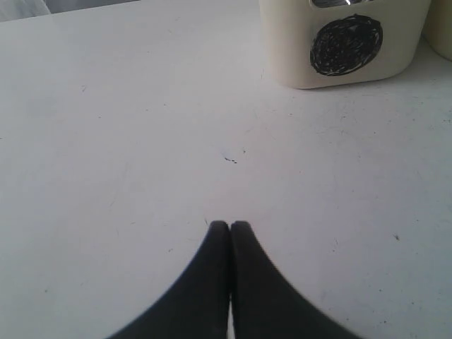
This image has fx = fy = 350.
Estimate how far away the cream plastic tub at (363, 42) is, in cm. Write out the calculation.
Actual size ≈ 14.5 cm
Edges: (266, 44), (417, 44)
Apparent size = 417 − 266 = 151 px
Depth = focal length × actual size ÷ apparent size = 350 × 14.5 ÷ 151 = 33.6 cm
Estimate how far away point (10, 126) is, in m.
0.42
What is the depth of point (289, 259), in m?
0.24
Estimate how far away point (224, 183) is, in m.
0.30
